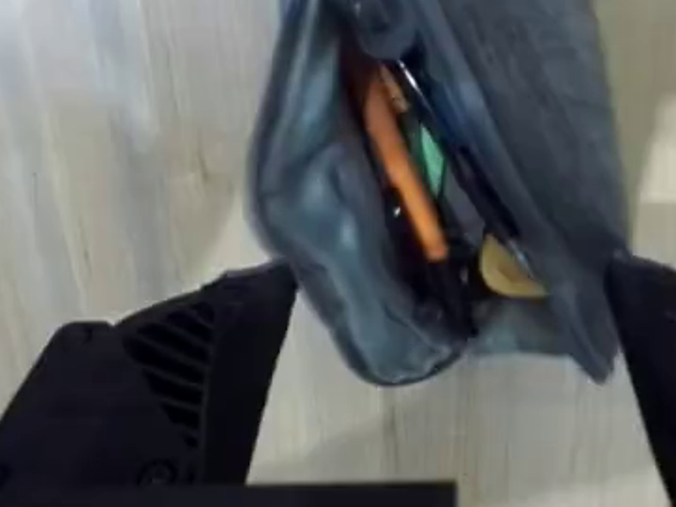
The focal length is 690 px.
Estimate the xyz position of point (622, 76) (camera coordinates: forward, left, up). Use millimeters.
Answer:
(244, -107, 67)

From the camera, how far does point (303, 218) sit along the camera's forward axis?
8.04 inches

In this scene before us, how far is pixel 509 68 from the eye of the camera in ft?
0.582

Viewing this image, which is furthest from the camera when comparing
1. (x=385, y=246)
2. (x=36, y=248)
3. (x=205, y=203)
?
(x=36, y=248)

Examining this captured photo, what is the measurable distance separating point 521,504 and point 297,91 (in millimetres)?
247

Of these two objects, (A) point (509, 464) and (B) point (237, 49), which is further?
(A) point (509, 464)

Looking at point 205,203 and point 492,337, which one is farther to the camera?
point 205,203

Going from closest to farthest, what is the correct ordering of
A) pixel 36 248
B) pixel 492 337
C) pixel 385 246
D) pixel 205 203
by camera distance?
pixel 385 246
pixel 492 337
pixel 205 203
pixel 36 248

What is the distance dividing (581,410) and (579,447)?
21mm

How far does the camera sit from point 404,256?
24.4 cm

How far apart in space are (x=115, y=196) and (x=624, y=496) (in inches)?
10.80

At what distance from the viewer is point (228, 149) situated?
0.985 feet

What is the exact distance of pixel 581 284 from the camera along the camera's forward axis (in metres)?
0.217

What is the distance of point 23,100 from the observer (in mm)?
317

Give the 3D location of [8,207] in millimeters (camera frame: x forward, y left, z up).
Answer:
(341, 148, 22)

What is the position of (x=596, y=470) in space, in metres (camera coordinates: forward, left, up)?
(0.315, -0.122, -0.103)

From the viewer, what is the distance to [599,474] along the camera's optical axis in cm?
31.5

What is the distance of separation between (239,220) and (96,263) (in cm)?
7.6

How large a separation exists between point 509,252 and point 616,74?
0.259ft

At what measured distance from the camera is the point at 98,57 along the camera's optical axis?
300 mm

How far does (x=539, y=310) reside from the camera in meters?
0.259

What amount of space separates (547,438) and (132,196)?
219 millimetres
